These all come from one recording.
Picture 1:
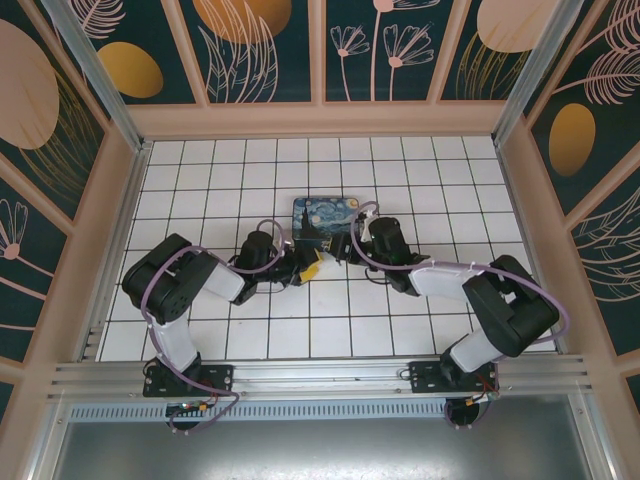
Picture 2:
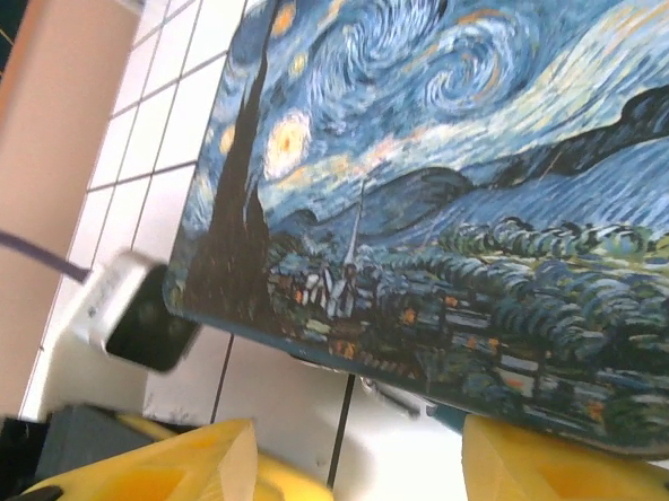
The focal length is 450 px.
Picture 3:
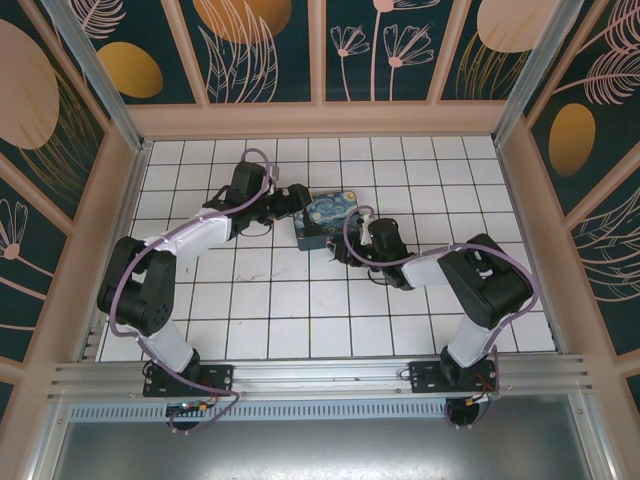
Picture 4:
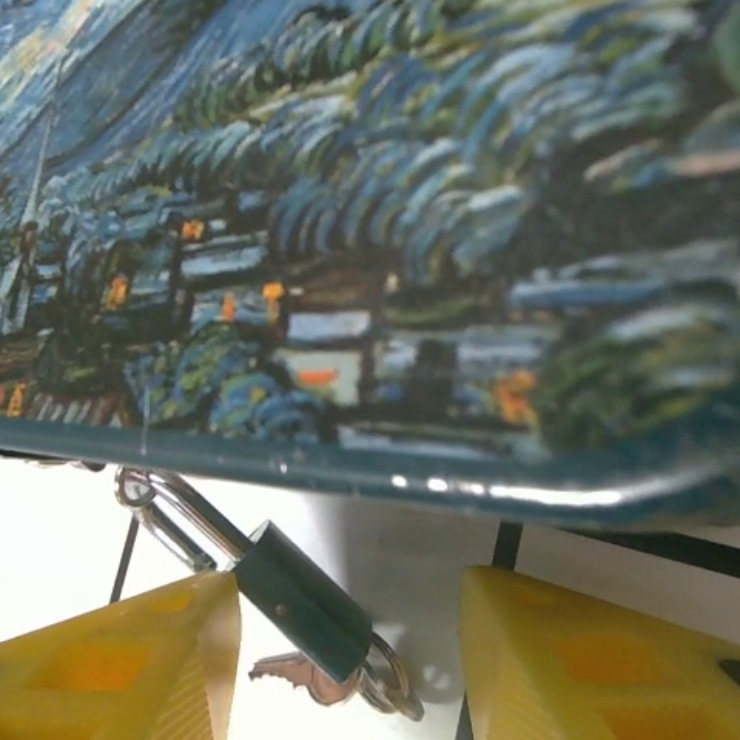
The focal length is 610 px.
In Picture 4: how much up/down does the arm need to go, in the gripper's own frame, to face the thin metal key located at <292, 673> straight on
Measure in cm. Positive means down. 3.4
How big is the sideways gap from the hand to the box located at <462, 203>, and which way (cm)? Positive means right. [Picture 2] 2.1
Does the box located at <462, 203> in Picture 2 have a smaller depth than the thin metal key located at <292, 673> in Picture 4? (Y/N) Y.
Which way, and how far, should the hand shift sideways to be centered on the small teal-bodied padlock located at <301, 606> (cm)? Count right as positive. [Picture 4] -0.7
